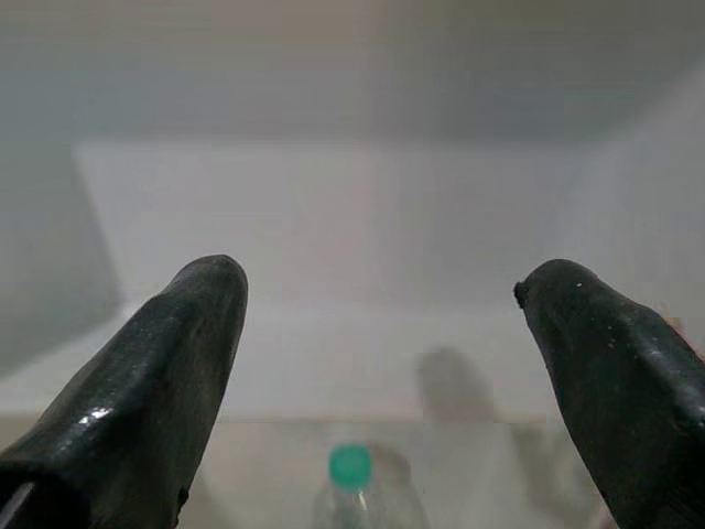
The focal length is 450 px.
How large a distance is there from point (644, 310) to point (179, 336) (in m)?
0.074

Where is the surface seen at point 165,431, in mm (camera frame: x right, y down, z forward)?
(-26, 24, 62)

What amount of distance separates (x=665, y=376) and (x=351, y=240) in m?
0.173

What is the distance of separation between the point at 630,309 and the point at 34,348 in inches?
10.42

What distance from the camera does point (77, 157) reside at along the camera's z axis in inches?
8.36

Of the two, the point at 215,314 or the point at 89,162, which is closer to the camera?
the point at 215,314

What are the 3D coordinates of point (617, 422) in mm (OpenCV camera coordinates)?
(42, 25, 68)

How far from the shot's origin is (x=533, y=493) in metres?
0.284

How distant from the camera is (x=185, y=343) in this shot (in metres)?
0.066

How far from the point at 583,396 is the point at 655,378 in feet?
0.056

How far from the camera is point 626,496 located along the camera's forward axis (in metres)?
0.066

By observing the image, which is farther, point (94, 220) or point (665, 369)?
point (94, 220)

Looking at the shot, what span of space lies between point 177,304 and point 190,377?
1.2 centimetres

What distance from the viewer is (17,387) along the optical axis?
215 mm

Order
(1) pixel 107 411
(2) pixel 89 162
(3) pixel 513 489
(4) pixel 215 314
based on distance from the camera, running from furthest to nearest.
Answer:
(3) pixel 513 489
(2) pixel 89 162
(4) pixel 215 314
(1) pixel 107 411

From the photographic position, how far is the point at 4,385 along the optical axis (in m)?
0.215

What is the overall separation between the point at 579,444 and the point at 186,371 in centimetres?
6.8

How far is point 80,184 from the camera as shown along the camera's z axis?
220 millimetres

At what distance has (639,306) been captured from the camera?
2.85 inches

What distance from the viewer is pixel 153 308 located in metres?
0.069

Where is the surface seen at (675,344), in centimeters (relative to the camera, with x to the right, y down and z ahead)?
(4.8, 1.2, 6.4)

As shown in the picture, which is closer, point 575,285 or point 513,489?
point 575,285

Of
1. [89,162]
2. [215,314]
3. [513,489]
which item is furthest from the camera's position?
[513,489]
